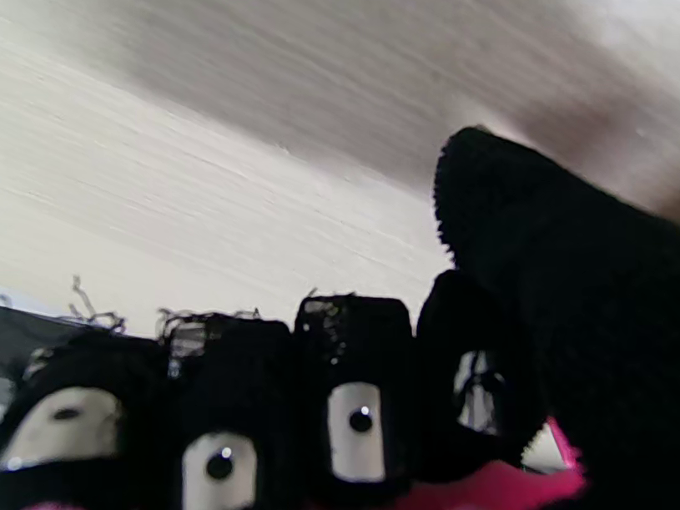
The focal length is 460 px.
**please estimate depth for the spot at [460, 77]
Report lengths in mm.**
92

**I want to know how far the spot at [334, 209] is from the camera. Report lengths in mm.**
143

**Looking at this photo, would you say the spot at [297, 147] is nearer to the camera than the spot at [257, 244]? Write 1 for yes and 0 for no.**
1

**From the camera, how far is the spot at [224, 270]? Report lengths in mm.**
205

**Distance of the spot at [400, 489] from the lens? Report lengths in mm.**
73

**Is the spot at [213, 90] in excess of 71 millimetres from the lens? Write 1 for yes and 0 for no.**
1

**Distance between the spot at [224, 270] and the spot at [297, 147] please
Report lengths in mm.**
100

